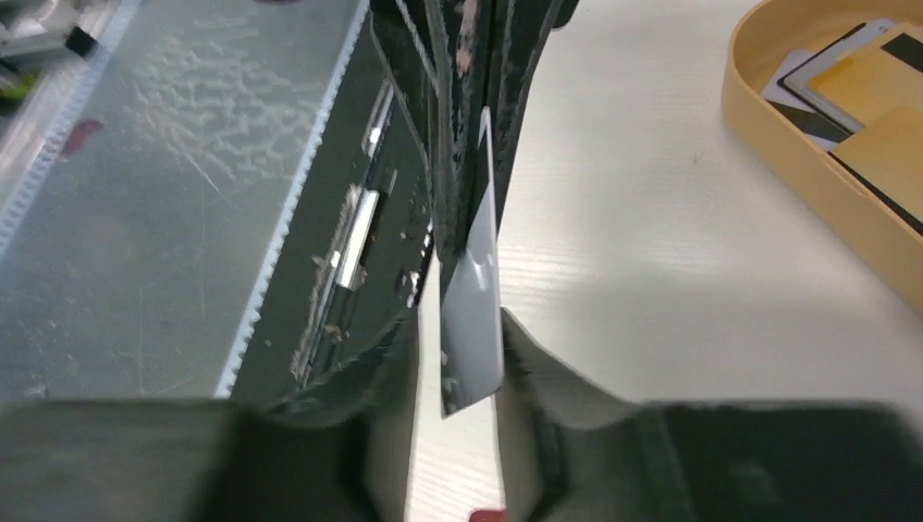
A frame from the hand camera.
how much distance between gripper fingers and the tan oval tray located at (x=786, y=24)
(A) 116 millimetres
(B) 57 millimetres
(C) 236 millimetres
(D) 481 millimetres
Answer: (C)
